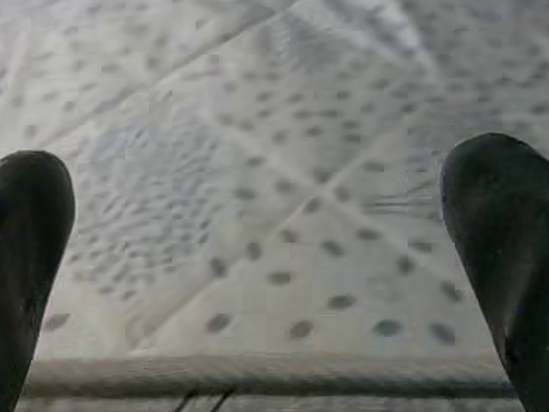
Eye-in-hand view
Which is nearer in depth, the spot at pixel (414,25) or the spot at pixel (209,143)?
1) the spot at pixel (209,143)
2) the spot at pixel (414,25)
1
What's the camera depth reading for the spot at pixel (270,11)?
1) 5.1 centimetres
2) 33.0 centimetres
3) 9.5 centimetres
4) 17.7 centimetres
2
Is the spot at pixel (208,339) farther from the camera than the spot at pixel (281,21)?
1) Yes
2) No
2
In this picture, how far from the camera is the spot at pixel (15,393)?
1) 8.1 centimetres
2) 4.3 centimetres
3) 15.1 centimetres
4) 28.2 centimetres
1
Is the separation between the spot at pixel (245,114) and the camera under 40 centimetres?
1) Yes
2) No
1
